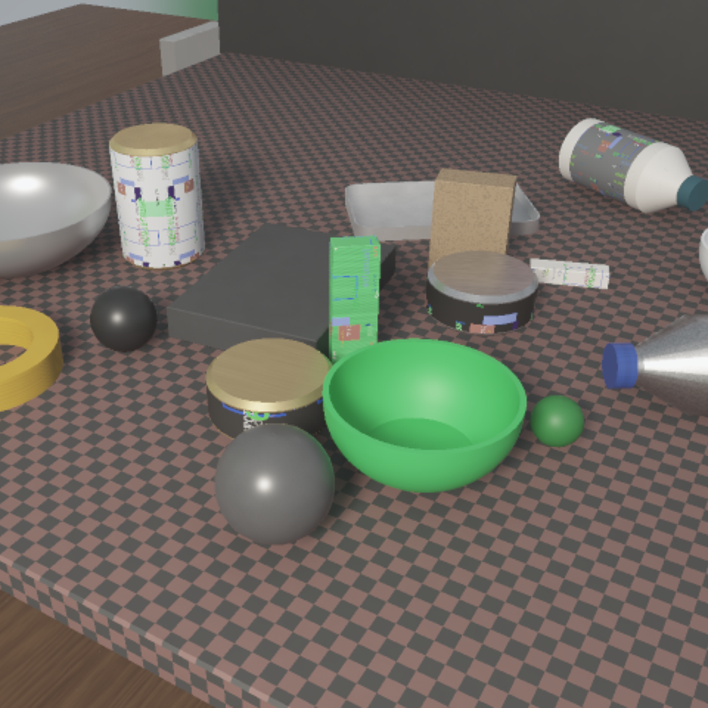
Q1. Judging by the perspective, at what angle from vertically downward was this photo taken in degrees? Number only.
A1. 58

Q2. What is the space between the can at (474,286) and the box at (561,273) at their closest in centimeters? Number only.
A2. 2.7

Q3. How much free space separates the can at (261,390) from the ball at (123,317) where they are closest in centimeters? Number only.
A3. 7.3

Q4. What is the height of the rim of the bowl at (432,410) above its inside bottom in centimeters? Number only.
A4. 4.5

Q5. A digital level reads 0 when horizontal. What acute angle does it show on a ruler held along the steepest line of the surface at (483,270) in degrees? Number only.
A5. 0

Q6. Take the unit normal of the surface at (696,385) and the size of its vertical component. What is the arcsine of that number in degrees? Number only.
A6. 5

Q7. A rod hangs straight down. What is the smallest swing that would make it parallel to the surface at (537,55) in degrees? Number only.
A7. 0

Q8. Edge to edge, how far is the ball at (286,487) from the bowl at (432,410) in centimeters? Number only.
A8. 1.4

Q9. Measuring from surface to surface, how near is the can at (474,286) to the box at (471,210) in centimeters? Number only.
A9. 1.6

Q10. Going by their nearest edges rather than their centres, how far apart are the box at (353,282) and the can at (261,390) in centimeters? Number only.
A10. 2.2

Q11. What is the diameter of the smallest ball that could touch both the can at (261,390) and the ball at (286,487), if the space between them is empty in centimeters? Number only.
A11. 3.8

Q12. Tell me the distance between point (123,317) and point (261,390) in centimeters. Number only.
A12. 13.6

